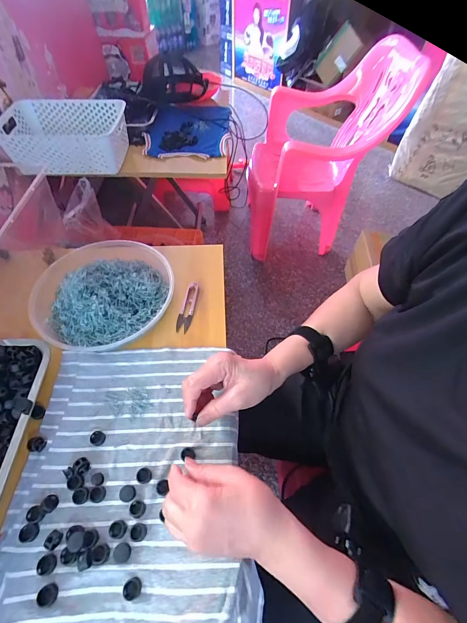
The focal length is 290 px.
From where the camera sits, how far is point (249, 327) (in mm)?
1105

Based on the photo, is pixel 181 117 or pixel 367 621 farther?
pixel 181 117

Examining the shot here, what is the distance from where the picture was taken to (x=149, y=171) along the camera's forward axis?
83.8 cm

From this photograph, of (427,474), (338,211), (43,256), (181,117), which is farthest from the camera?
(338,211)

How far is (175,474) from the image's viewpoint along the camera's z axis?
12.55 inches

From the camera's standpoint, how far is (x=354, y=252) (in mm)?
860

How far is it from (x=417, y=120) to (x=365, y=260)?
3.646 feet

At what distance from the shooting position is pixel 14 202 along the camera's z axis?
81.5cm

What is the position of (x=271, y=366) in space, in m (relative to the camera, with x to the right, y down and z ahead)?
(0.049, 0.071, 0.378)

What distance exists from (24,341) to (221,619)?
0.417 metres

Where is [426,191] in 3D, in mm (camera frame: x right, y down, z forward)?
(1009, -630, 1527)

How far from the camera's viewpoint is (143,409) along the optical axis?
0.406 meters

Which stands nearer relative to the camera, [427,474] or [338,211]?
[427,474]

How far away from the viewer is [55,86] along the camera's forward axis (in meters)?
1.011

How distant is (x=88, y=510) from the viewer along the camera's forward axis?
34.2 centimetres

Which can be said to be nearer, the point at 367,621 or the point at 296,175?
the point at 367,621

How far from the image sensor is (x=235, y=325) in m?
1.112

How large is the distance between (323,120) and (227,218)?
132.8cm

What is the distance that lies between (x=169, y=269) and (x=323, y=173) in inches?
33.78

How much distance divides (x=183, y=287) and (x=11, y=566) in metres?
0.411

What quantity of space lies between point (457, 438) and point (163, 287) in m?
0.431

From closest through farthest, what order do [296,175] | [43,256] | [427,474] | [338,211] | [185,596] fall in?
[427,474] < [185,596] < [43,256] < [296,175] < [338,211]

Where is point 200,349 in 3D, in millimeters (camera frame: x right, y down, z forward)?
(-52, 60, 457)
